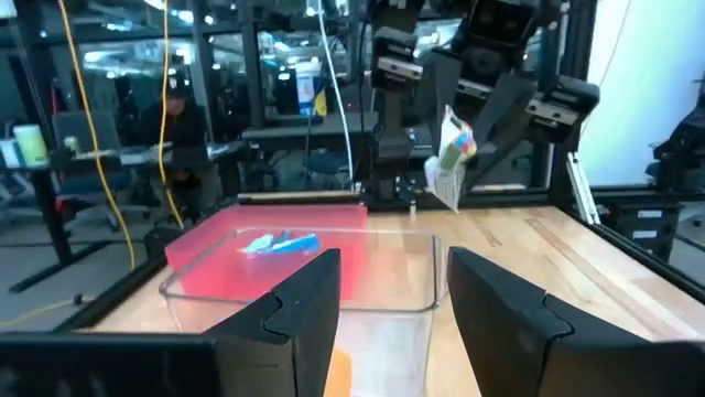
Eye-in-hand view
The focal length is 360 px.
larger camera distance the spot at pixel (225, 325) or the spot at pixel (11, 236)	the spot at pixel (11, 236)
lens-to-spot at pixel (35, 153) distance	6.7 feet
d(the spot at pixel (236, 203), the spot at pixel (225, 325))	2.6 feet
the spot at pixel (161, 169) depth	6.2 feet
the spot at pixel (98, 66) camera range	11.6 feet
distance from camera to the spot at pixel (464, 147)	0.8 feet
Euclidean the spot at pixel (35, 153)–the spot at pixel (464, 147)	8.6 feet
